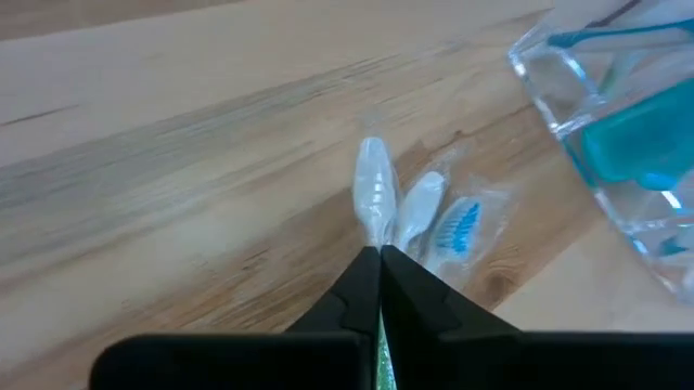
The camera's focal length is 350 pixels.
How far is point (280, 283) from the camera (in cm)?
12.9
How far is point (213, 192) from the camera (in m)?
0.13
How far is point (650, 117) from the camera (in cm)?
17.8
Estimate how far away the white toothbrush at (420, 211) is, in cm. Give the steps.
Physical span ≈ 1.5 cm
Edges: (403, 203), (433, 218)
Apparent span = √((433 − 403)² + (218 − 203)²) = 34 px
Depth = focal length × physical span / apparent span = 350 × 1.5 / 34 = 15.4 cm
